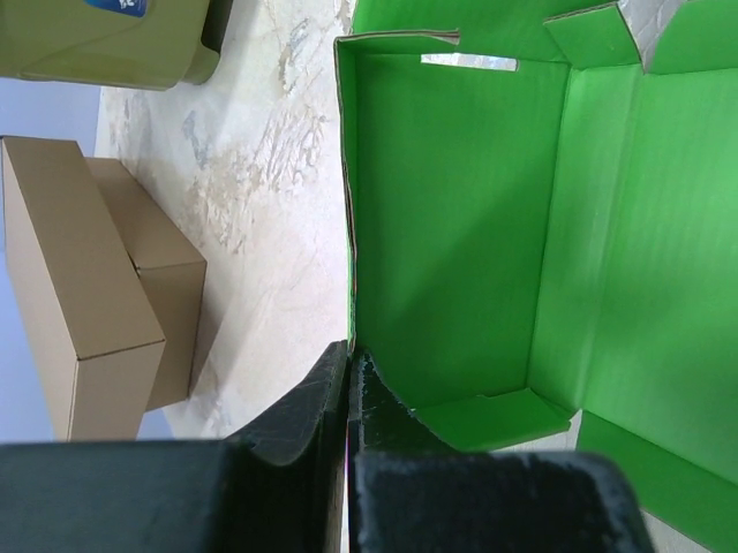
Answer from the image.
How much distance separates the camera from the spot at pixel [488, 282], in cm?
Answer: 16.3 centimeters.
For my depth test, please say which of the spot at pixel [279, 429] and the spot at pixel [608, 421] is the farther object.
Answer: The spot at pixel [608, 421].
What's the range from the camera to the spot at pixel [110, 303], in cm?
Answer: 34.5 centimeters.
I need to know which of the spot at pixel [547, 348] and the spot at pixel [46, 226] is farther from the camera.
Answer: The spot at pixel [46, 226].
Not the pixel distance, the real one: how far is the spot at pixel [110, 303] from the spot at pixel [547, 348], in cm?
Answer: 32.2 centimeters.
